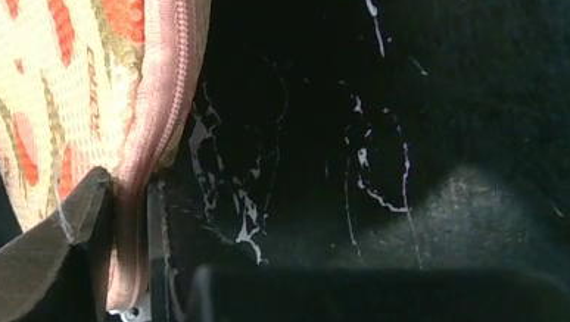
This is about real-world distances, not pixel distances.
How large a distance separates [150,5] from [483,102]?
74 mm

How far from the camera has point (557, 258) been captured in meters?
0.142

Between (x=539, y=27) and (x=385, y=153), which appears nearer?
(x=539, y=27)

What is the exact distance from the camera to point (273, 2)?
18.6 centimetres

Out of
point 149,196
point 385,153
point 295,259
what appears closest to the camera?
point 149,196

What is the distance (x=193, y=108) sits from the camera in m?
0.226

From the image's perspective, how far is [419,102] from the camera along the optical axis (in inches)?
6.20

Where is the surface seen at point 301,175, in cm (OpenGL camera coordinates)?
(0.4, -0.4, -19.2)

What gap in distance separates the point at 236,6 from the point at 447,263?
0.096m

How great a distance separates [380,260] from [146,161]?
0.237ft

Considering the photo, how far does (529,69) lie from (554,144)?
0.051ft

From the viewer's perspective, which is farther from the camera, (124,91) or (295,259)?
(295,259)

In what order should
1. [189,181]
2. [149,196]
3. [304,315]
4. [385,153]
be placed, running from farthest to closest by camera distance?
[189,181], [385,153], [149,196], [304,315]

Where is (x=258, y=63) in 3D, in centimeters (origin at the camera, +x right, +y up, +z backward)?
(-0.9, 3.0, -19.6)

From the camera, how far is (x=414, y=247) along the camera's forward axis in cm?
16.7

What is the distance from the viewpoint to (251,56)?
0.198 meters

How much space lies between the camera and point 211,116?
0.719 ft

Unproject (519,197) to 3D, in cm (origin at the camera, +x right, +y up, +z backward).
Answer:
(4.7, -0.7, -14.5)

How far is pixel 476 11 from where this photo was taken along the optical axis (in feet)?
0.467

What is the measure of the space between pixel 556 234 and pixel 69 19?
119mm

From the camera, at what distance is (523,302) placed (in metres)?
0.037

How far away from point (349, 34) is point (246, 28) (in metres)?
0.041
